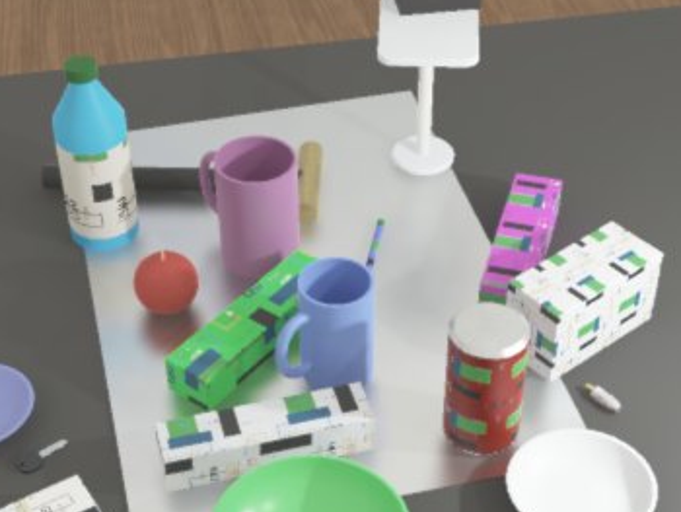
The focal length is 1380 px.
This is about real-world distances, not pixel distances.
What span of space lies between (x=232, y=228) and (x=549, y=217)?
0.311 meters

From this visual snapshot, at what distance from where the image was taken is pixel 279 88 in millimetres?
1619

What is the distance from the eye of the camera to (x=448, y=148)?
1.505 metres

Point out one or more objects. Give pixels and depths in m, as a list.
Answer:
- mug (331, 329): 1.182 m
- box (238, 337): 1.232 m

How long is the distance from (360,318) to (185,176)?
0.346 metres

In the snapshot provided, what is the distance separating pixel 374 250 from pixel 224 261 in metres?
0.149

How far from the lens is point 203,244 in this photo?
1395 millimetres

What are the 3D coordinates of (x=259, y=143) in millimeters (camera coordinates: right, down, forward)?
(-78, -109, 1343)

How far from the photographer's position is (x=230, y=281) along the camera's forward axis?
4.431ft

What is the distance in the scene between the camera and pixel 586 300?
1207 millimetres

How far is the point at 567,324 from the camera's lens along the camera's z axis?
1.205 m

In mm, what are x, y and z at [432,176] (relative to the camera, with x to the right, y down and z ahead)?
(99, -85, 1481)

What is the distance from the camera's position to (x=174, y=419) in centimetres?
115.5

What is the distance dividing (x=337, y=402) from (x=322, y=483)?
0.262 feet

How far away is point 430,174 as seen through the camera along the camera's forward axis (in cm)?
148.0
